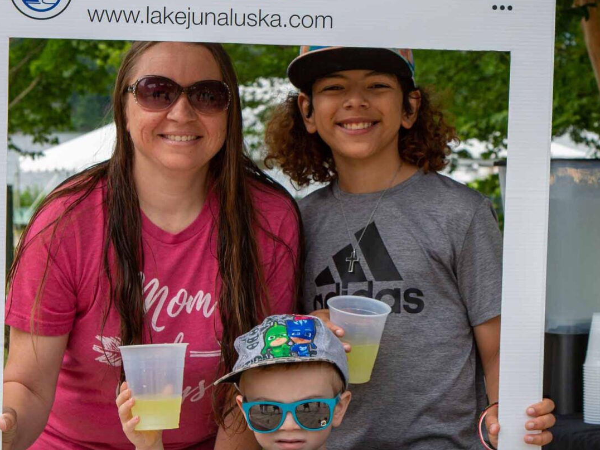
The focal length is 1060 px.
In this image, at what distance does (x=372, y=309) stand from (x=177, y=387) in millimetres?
449

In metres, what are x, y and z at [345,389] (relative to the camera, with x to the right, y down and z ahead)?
(0.10, 0.35, 2.29)

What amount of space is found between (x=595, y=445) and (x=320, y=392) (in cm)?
130

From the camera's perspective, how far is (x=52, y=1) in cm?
208

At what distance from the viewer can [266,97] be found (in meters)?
5.77

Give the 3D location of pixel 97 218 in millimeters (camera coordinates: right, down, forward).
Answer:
(-418, -14, 2221)

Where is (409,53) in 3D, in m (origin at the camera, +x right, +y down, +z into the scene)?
(0.24, -0.37, 2.29)

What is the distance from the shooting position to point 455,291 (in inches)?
91.9

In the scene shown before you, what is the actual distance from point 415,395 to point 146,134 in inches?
32.0

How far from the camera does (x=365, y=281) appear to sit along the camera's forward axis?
7.58 ft

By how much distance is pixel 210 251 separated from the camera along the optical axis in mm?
2254

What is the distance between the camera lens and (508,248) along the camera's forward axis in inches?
85.6

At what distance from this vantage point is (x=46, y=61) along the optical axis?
5.89 meters

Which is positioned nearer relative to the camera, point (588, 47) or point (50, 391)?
point (50, 391)

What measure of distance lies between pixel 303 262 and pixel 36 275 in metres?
0.57

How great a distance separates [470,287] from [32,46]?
8.18 ft

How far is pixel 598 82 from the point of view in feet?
17.7

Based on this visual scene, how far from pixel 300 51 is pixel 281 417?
0.77 metres

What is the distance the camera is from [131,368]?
2123 millimetres

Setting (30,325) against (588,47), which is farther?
(588,47)
